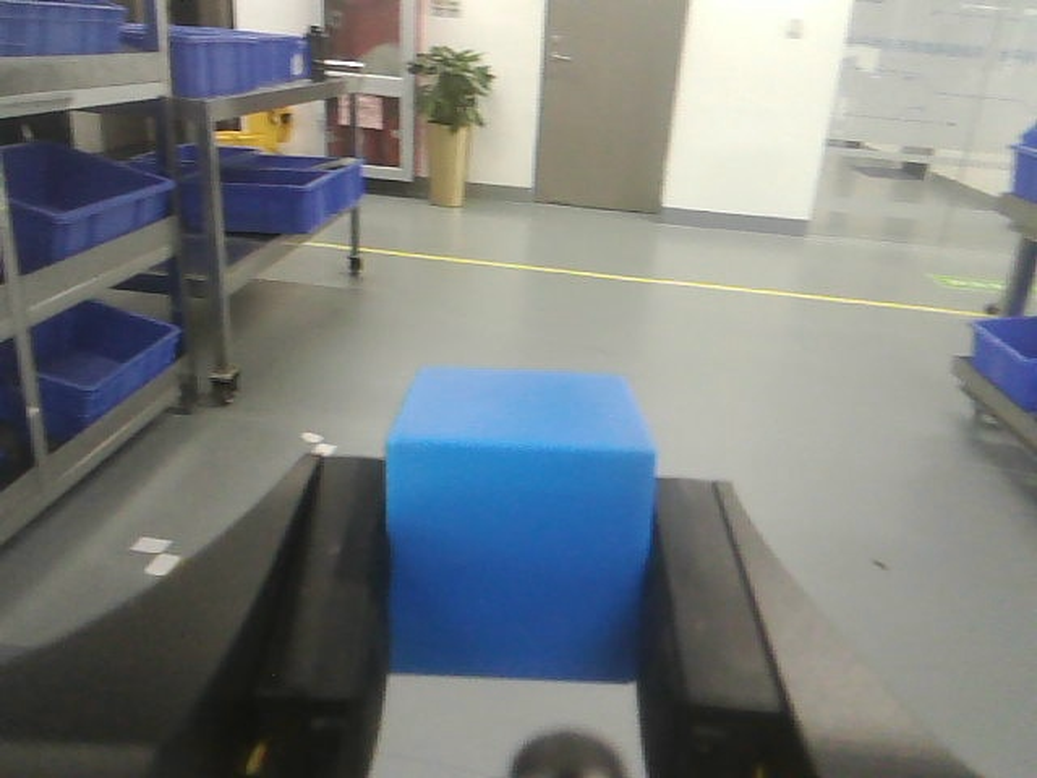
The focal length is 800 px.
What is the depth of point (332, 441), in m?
2.18
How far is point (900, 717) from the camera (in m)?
0.07
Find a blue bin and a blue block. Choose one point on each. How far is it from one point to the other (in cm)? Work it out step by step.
Blue bin: pixel (55, 187), depth ≈ 211.1 cm
Blue block: pixel (520, 470), depth ≈ 9.5 cm
Difference across the image ≈ 123.4 cm
Depth difference = 211.1 - 9.5 = 201.6 cm
Distance = √(difference across the image² + depth difference²) = √(123.4² + 201.6²) = 236.4 cm
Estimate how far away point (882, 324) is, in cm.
341.6
